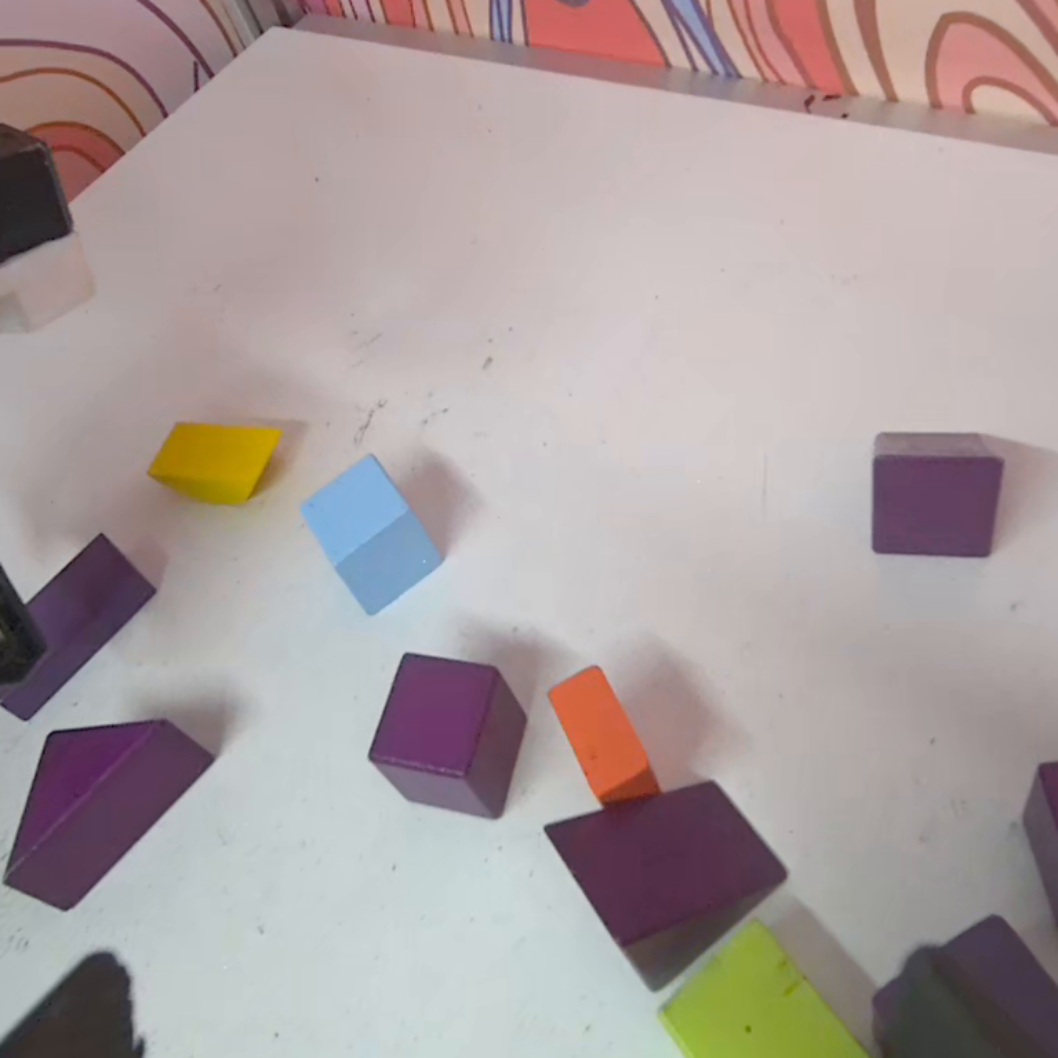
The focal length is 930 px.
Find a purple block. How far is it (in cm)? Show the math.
Pixel: (116, 774)
Endpoints: (41, 754), (135, 844)
Apparent size = sqrt((135 - 41)^2 + (844 - 754)^2) = 130 px
True size: about 3.8 cm
Distance = focal length * true size / apparent size = 930 * 3.8 / 130 = 27.2 cm
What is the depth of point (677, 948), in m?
0.209
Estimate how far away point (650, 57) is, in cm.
48.1
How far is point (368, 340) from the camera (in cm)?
39.7
